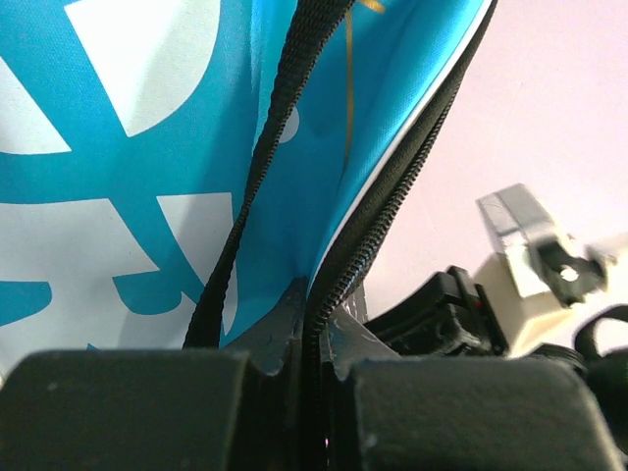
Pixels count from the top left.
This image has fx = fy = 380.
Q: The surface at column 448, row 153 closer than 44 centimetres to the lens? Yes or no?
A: No
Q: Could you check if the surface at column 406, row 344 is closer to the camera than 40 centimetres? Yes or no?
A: Yes
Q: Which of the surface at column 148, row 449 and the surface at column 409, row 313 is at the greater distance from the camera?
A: The surface at column 409, row 313
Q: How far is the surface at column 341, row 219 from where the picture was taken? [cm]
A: 11.7 centimetres
